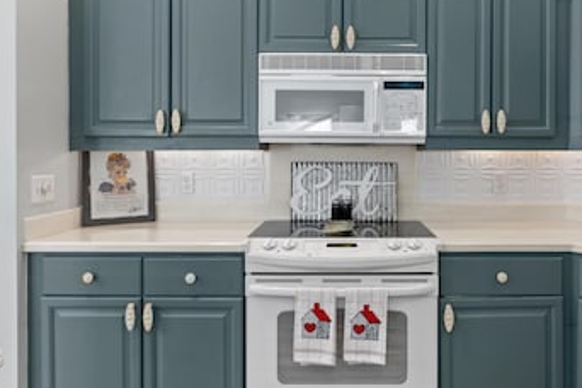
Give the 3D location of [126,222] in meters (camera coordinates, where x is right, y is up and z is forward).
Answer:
(-0.81, -0.14, 3.04)

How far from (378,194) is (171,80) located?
3.89 ft

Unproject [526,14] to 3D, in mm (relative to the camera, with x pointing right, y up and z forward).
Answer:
(1115, 849, 2641)

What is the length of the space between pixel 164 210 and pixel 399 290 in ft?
4.60

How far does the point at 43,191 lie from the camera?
2638 mm

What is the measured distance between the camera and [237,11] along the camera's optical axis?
9.02 ft

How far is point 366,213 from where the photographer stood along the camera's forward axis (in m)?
3.07

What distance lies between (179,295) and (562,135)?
1.89m

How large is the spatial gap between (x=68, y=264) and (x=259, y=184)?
3.40 ft

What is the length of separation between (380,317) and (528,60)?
1394 millimetres

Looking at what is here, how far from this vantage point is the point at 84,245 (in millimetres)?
2463

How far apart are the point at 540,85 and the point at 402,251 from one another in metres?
1.08

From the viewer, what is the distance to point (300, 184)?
310cm

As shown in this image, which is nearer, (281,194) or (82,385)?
(82,385)

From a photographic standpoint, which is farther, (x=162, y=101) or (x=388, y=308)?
(x=162, y=101)

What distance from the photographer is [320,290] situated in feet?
7.77

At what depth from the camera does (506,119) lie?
8.82 feet

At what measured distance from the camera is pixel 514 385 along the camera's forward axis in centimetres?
239

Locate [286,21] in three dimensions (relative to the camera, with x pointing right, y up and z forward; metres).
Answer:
(-0.02, 0.81, 2.73)

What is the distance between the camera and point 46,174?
2.66 metres
